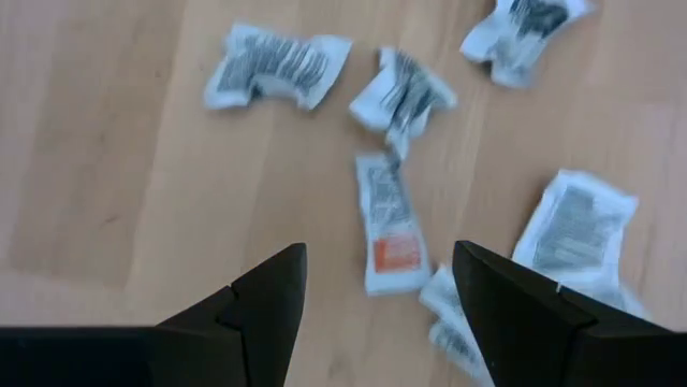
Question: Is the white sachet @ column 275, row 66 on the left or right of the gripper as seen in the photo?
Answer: For the white sachet @ column 275, row 66, it's left.

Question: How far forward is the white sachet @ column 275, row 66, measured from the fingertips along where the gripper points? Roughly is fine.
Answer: Still 5 centimetres.

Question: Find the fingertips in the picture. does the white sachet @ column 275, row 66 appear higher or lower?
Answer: The white sachet @ column 275, row 66 is higher in the picture.

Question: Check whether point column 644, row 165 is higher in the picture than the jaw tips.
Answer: Yes.

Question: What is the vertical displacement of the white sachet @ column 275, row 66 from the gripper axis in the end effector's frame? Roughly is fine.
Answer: Roughly 6 centimetres up.

